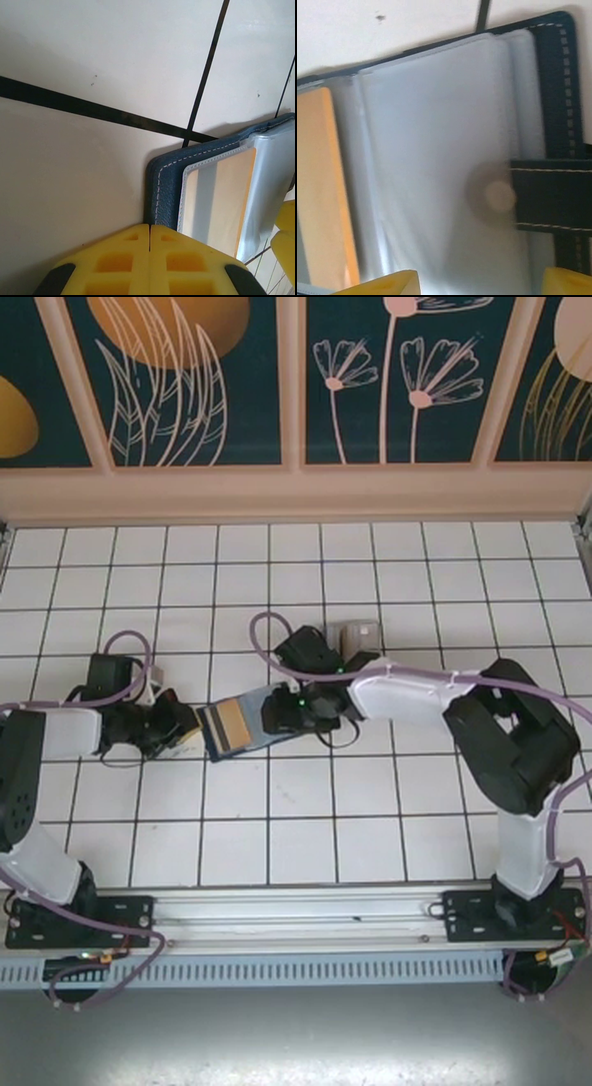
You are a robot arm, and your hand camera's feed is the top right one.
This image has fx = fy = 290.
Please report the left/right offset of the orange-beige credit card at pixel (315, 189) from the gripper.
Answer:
Left: 2.8 inches
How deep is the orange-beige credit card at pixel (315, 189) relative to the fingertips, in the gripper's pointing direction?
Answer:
1.5 inches
